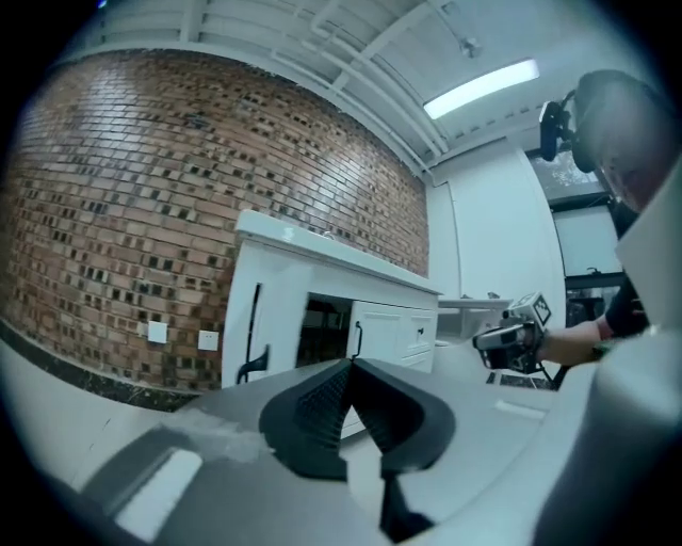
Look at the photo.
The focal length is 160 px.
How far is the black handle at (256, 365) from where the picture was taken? About 30.8 cm.
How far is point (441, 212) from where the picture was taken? About 196.2 cm.
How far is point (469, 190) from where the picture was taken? About 169.6 cm.
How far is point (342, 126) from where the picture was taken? About 113.5 cm.
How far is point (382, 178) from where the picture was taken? About 142.0 cm.
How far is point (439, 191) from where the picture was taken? About 202.6 cm.
